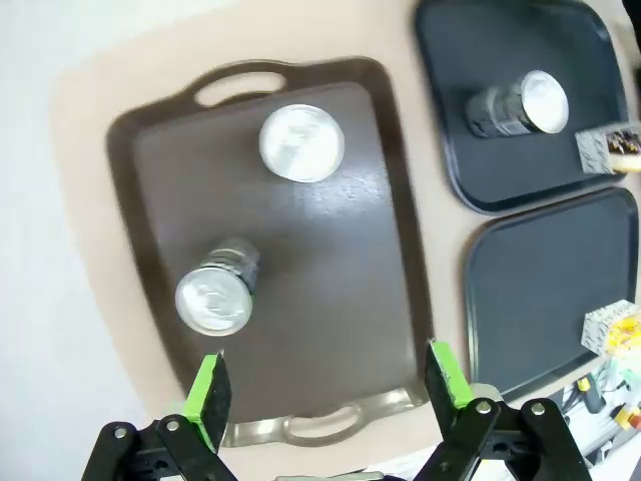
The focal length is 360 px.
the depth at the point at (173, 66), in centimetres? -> About 32 centimetres
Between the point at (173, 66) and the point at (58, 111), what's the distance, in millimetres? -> About 146 millimetres
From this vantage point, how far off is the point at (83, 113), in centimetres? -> About 32 centimetres
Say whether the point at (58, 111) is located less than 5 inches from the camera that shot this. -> No
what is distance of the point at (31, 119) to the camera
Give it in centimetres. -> About 31 centimetres
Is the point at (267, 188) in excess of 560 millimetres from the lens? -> No
